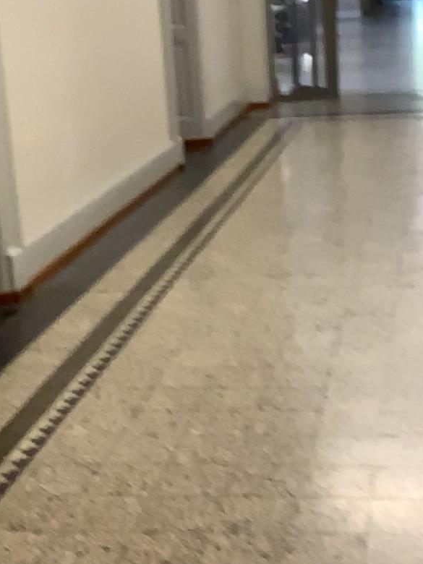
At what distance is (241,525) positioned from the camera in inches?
119

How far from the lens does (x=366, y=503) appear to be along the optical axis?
3.08 metres

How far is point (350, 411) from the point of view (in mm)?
3691

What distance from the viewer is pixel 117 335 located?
4609 millimetres
